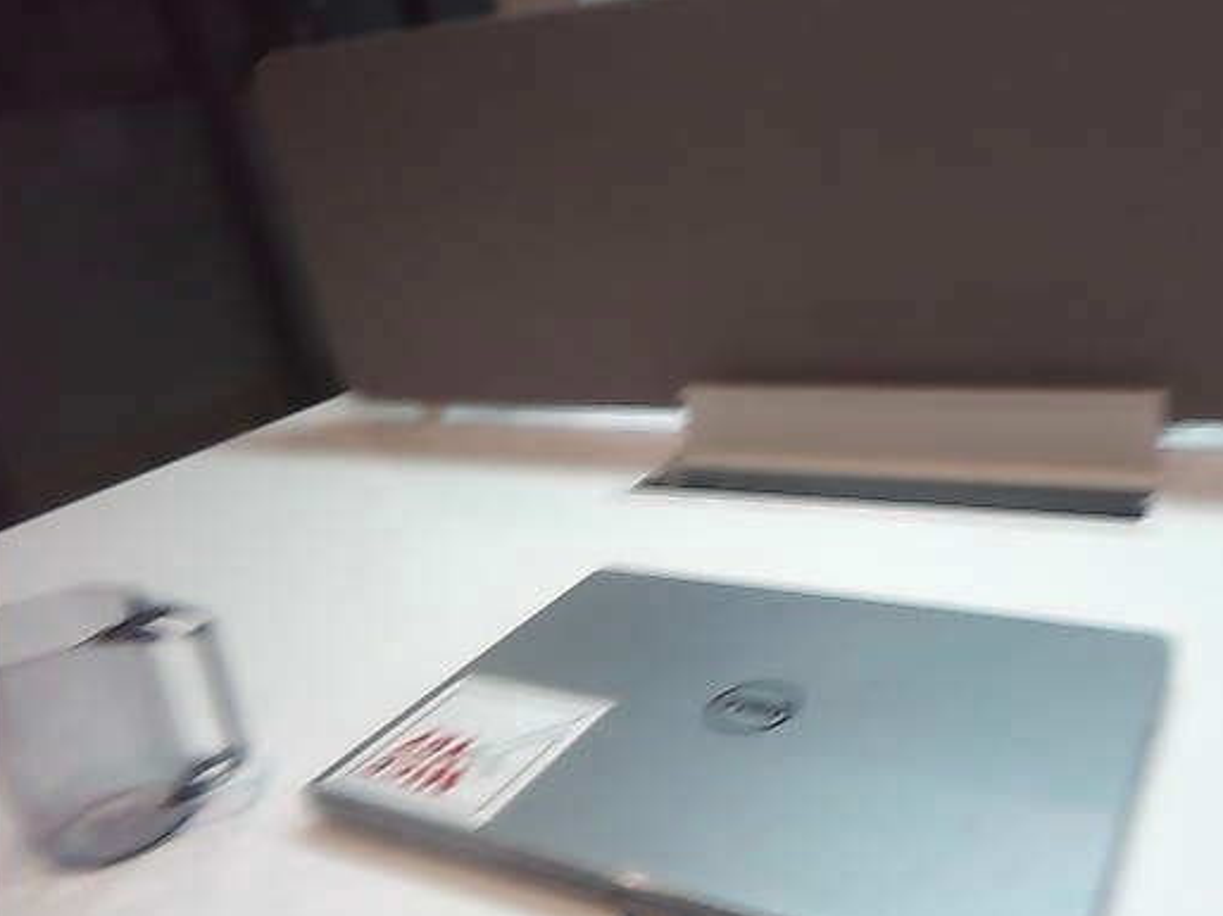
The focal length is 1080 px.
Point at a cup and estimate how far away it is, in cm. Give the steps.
Pixel: (103, 722)
Opposite edges: (75, 589), (149, 847)
Size in pixels = sqrt((149 - 75)**2 + (847 - 589)**2) = 268 px
Real size ~ 11.9 cm
Depth = focal length * real size / size in pixels = 1080 * 11.9 / 268 = 48.0 cm
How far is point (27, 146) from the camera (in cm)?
228.7
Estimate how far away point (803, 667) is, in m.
0.508
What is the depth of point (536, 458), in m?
0.929
